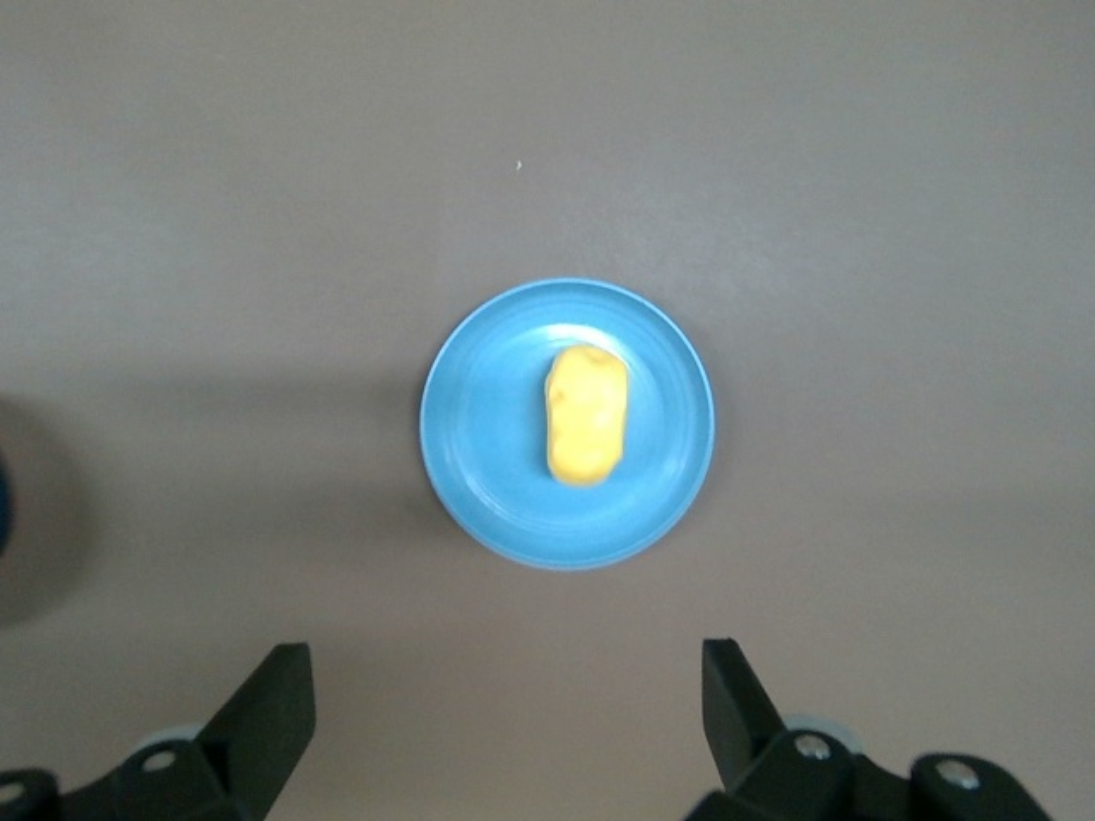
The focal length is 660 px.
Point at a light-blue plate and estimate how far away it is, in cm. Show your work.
Position in the image: (485, 414)
Edges: (421, 424), (714, 424)
Span in pixels = 714 - 421 = 293 px
True span ≈ 20.0 cm
Distance = focal length · true span / span in pixels = 660 · 20.0 / 293 = 45.1 cm
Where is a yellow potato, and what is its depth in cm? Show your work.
Position in the image: (587, 380)
Edges: (586, 346), (586, 484)
Span in pixels = 484 - 346 = 138 px
True span ≈ 9.1 cm
Distance = focal length · true span / span in pixels = 660 · 9.1 / 138 = 43.5 cm
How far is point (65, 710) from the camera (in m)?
0.497
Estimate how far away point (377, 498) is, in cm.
47.6
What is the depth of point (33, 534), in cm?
48.0
